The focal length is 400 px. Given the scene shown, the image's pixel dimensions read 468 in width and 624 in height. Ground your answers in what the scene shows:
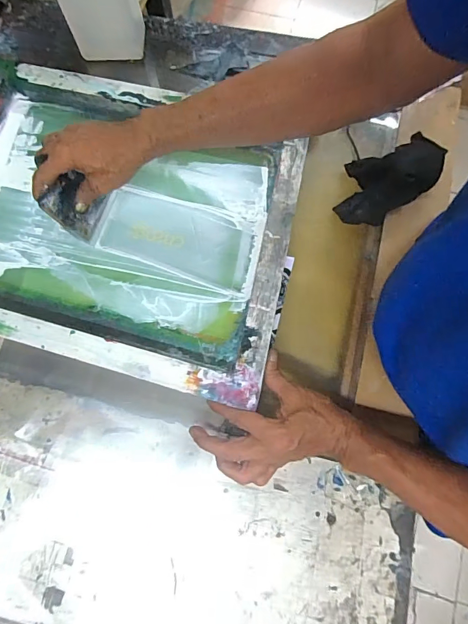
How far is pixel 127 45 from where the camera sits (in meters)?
0.524

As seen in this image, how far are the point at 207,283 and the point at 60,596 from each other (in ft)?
1.234

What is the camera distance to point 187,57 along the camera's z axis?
0.557 m

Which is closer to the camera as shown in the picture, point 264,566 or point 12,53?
point 264,566

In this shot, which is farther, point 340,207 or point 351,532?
point 340,207

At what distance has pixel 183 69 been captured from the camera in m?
0.554

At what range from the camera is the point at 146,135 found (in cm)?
37.4

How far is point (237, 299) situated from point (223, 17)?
4.683ft

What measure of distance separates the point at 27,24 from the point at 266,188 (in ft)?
1.530

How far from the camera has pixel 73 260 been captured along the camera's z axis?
49.6 centimetres

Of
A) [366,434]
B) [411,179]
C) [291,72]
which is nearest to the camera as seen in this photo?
[291,72]

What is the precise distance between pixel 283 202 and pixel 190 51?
304 millimetres

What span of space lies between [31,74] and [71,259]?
10.55 inches

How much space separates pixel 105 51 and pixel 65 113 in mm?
112

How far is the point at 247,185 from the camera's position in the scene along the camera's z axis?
51.0 centimetres

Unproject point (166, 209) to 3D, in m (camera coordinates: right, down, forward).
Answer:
(-0.090, -0.139, 0.508)

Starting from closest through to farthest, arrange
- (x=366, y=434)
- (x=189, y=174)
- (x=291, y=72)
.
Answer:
(x=291, y=72) → (x=366, y=434) → (x=189, y=174)

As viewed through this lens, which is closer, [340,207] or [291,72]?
[291,72]

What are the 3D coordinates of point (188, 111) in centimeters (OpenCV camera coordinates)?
(-4.5, -19.9, 37.1)

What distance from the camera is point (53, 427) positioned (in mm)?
475

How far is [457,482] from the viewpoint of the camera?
0.377m

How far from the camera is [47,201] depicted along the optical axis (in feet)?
1.353

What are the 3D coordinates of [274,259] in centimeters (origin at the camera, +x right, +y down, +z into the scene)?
(4.6, -6.4, 45.7)
